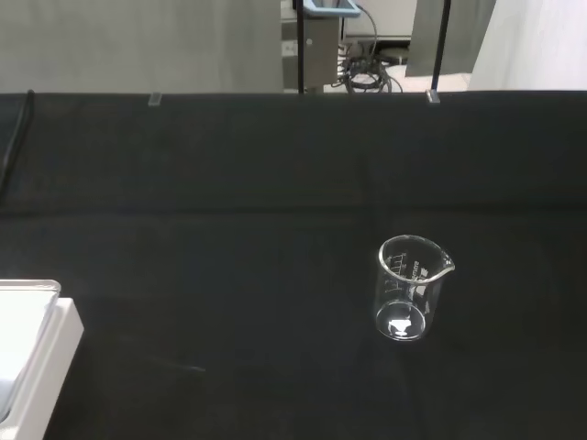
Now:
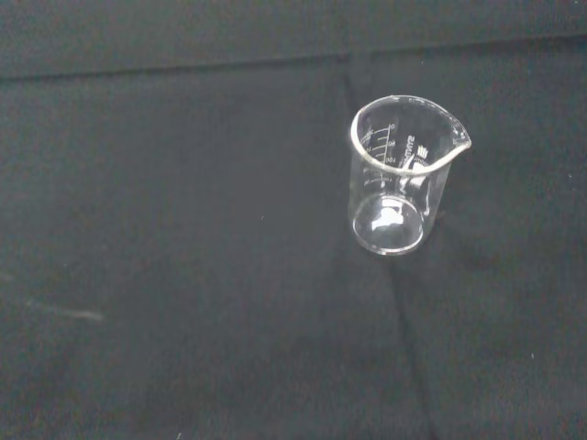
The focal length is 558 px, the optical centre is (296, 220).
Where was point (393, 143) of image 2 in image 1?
[404, 265]
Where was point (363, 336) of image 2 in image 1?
[383, 393]
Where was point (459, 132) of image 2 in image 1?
[447, 260]
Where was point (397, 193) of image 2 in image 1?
[407, 300]
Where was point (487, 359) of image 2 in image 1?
[467, 412]
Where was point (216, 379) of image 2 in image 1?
[283, 414]
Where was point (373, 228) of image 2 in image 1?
[390, 322]
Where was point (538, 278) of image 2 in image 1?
[503, 361]
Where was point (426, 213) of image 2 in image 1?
[426, 312]
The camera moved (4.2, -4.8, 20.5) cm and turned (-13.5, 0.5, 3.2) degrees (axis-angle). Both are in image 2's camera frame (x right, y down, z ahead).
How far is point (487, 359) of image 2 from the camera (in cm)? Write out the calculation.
In image 1: (467, 412)
Lens distortion: small
Without the rotation = (467, 412) rotated by (13.5, -0.5, -3.2) degrees = (460, 264)
Parallax in y = 264 − 359 = -95 px
Pixels from centre = 264 − 220 = 44 px
Depth = (focal length × move down − pixels from centre × move ahead) ÷ parallax = (558 × (-4.8) − 44 × 20.5) ÷ (-95) = (-2678.4 − 902) ÷ (-95) = -3580.4 ÷ (-95) = 37.7 cm
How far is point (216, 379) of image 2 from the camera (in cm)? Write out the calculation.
In image 1: (283, 414)
Lens distortion: small
Without the rotation = (283, 414) rotated by (13.5, -0.5, -3.2) degrees = (286, 276)
Parallax in y = 276 − 379 = -103 px
Pixels from centre = 276 − 220 = 56 px
Depth = (focal length × move down − pixels from centre × move ahead) ÷ parallax = (558 × (-4.8) − 56 × 20.5) ÷ (-103) = (-2678.4 − 1148) ÷ (-103) = -3826.4 ÷ (-103) = 37.1 cm
